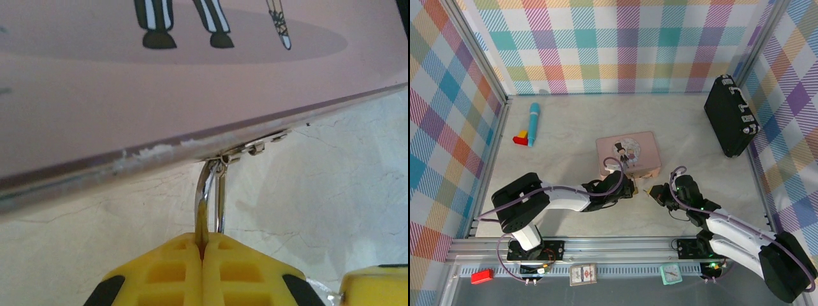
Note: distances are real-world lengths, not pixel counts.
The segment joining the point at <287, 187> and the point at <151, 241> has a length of 0.112m.
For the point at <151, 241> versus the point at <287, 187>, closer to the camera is the point at <151, 241>.
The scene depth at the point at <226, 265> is 0.069m.
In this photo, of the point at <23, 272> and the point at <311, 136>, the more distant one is the point at <311, 136>.
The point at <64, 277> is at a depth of 0.099m.
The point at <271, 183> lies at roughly 0.177m from the camera.
